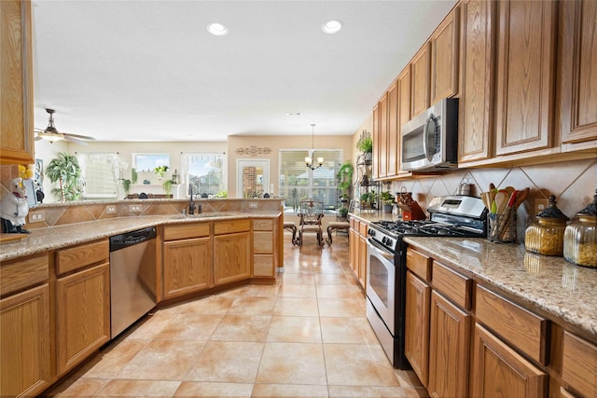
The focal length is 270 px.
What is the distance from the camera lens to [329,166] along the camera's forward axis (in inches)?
291

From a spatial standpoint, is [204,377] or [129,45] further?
[129,45]

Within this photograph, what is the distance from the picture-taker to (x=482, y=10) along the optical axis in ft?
5.11

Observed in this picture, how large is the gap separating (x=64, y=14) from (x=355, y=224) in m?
3.43

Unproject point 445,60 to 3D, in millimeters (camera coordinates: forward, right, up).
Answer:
(1980, 1075, 1017)

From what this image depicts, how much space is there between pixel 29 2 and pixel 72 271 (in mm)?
1609

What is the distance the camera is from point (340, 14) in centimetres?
212

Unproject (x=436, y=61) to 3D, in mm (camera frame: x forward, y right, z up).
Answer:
(2129, 1082, 1085)

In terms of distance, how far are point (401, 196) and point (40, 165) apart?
9.35 m

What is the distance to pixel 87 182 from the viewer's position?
829 cm

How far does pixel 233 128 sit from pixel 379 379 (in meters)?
5.85

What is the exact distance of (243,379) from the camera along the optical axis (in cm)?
169

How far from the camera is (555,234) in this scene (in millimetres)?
1211

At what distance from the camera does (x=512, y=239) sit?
152 centimetres

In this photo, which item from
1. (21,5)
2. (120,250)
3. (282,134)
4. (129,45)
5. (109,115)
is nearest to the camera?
(21,5)

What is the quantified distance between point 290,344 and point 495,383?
4.67 ft

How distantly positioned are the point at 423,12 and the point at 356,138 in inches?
183

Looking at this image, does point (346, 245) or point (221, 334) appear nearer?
point (221, 334)

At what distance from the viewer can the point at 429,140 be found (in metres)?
2.00

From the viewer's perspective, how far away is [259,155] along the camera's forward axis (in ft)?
23.9

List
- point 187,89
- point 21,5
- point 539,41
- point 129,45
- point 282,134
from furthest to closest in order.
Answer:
point 282,134
point 187,89
point 129,45
point 21,5
point 539,41

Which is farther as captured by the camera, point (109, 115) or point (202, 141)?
point (202, 141)

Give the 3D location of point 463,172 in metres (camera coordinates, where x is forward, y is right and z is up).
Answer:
(2.23, 1.36, 0.21)
